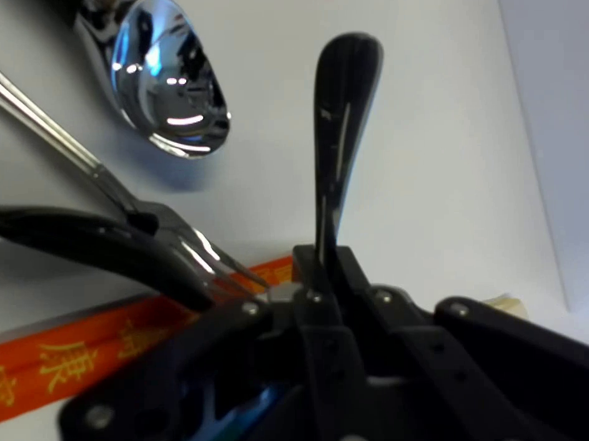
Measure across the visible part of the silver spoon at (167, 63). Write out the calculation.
True span: about 4.2 cm
Endpoints: (106, 95), (201, 47)
Span in the image = sqrt((201 - 106)^2 + (95 - 47)^2) = 106 px
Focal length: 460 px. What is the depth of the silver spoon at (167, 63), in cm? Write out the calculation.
Distance from the camera = focal length * true span / span in the image = 460 * 4.2 / 106 = 18.2 cm
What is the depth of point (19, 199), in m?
0.17
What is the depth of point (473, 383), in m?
0.09
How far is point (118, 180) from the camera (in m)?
0.19
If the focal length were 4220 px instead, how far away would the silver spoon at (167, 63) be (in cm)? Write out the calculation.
Distance from the camera = focal length * true span / span in the image = 4220 * 4.2 / 106 = 167.2 cm
